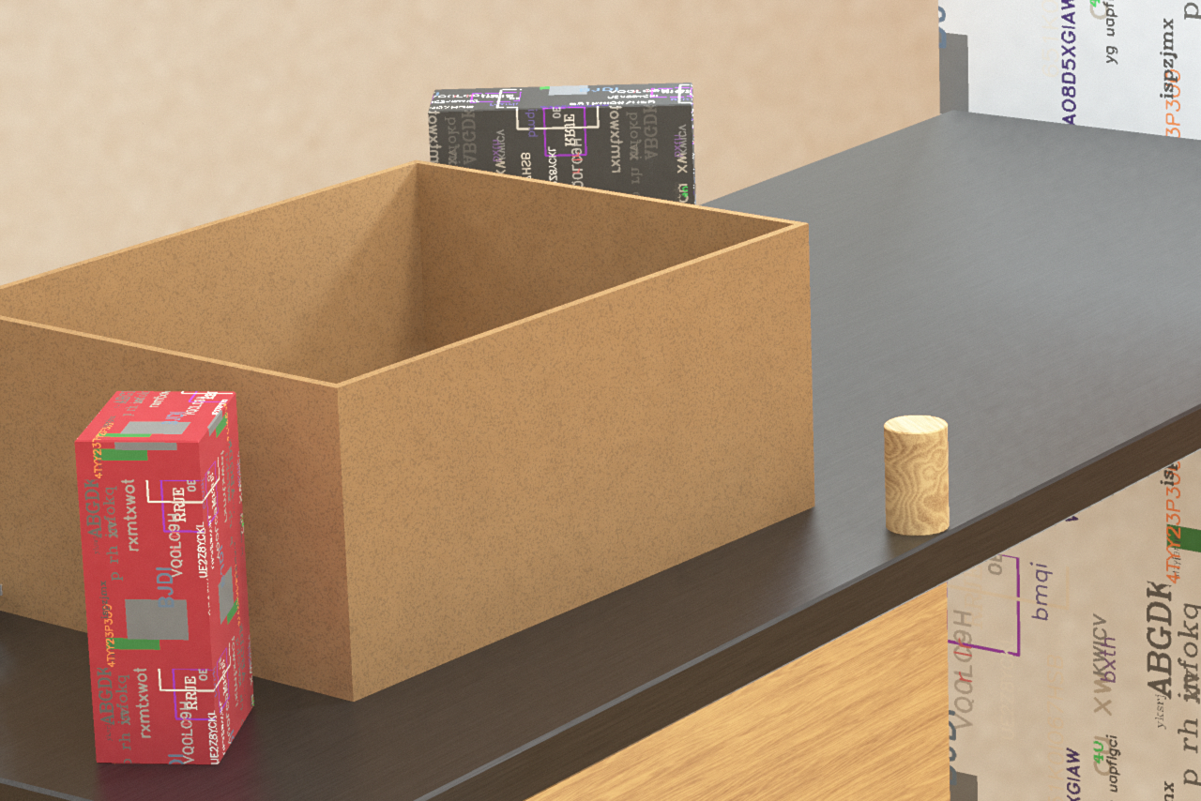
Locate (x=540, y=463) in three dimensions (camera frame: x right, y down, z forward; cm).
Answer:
(-3.2, 3.4, 254.2)

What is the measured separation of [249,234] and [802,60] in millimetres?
4254

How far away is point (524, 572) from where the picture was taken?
2546 mm

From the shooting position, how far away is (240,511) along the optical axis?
241.6cm

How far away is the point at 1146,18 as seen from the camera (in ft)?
11.81

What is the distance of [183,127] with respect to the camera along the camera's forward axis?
6410 millimetres

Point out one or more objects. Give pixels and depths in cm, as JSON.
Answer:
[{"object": "cylinder", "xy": [916, 476], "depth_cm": 267.5}]

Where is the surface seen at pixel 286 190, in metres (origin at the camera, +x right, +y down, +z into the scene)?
(-0.434, -0.290, 6.523)

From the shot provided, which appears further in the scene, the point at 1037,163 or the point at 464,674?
the point at 1037,163

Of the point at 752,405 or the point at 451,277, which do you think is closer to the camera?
the point at 752,405

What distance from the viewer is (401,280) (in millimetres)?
2881

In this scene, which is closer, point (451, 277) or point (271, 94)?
point (451, 277)

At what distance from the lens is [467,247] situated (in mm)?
2866

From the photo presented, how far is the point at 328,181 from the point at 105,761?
13.823 feet

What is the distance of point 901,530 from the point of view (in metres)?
2.69

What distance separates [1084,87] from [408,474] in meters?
1.31

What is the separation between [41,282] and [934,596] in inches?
108.58

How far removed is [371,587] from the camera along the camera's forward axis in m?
2.45
